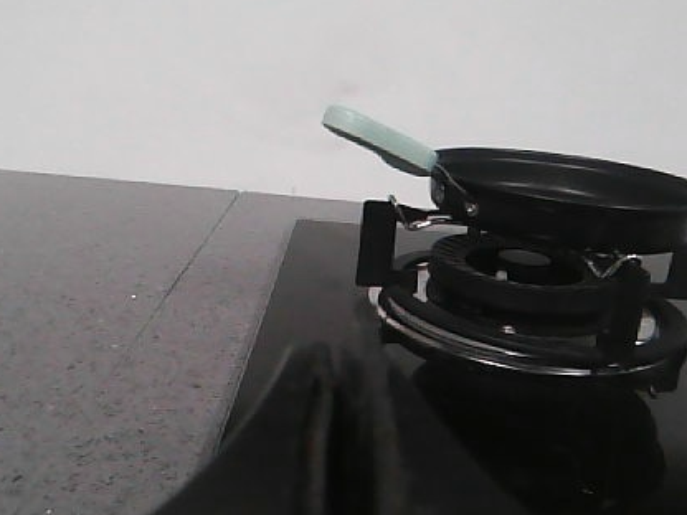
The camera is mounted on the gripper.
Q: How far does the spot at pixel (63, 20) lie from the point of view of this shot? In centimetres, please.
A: Around 70.8 cm
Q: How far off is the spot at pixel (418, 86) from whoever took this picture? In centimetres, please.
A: Around 72.0 cm
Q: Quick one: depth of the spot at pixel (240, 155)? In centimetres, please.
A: Around 74.6 cm
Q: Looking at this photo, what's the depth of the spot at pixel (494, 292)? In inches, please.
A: Around 16.9 in
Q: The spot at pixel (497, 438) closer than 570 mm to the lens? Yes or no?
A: Yes
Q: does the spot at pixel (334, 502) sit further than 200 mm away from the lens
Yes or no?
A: No
